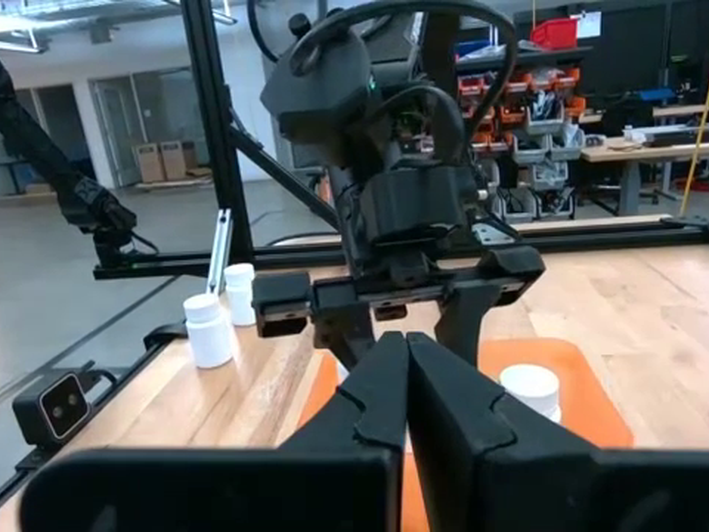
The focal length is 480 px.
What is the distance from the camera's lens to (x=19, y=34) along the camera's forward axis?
4406 mm

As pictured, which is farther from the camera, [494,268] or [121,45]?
[121,45]

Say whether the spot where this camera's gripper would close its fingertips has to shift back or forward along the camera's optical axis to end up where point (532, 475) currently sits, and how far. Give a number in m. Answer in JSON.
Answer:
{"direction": "back", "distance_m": 0.065}

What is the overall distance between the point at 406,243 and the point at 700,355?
33.0 cm

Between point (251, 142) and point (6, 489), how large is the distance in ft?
1.780

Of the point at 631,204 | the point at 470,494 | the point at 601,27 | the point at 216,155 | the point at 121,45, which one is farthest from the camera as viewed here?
the point at 121,45

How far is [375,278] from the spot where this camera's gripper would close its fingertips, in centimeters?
18.4

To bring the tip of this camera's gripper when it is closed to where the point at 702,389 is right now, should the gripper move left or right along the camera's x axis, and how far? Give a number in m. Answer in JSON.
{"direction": "right", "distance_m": 0.272}

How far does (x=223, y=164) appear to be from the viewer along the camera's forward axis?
74.2 centimetres

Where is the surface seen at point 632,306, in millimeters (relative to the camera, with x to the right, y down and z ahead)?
(313, 46, 533)

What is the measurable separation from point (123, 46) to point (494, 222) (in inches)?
191.90

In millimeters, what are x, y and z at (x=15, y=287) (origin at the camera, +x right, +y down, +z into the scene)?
(-2487, 157, 3469)

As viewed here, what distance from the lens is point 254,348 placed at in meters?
0.535

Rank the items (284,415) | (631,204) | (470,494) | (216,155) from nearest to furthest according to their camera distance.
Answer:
(470,494)
(284,415)
(216,155)
(631,204)

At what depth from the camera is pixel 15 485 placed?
360mm

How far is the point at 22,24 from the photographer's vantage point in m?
4.350

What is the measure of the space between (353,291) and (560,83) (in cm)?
225.7

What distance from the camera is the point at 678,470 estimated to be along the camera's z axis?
33mm

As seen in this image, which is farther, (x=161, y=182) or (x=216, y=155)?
(x=161, y=182)

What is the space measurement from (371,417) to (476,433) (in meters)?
0.014

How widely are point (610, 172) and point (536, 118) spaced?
610 mm

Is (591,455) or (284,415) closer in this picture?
(591,455)

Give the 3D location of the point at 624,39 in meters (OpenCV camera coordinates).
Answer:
(2.015, -1.694, 3.540)

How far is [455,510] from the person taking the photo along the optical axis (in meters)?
0.067

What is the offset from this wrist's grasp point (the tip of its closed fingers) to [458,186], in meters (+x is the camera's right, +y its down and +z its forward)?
(0.049, -0.064, 0.161)

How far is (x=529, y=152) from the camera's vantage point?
2.275 meters

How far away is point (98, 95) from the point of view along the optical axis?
4.569 m
